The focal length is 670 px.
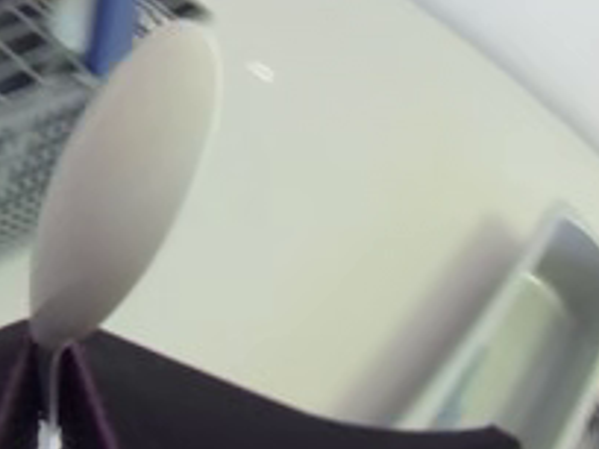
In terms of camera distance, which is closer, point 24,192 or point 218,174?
point 24,192

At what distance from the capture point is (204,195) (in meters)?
0.401

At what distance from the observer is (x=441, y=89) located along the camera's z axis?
59.2 cm

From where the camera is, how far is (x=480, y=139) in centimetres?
57.0

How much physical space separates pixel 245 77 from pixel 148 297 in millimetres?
205

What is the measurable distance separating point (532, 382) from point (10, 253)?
0.343 meters

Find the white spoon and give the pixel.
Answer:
(130, 192)

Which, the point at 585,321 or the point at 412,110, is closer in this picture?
the point at 585,321

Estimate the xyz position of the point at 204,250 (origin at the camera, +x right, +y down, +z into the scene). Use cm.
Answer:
(-5.4, 1.5, 37.8)

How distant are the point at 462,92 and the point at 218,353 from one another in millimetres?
374

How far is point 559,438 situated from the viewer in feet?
1.141

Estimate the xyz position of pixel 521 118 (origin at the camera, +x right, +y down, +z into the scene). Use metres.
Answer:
(0.223, -0.094, 0.626)

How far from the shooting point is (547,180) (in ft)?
1.907

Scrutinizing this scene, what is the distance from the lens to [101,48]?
25.0 centimetres

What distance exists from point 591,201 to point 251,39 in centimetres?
35.5

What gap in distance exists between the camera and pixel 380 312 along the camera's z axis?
16.09 inches

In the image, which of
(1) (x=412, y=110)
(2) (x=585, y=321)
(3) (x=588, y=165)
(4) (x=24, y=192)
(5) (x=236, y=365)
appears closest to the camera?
(4) (x=24, y=192)

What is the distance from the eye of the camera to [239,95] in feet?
1.541
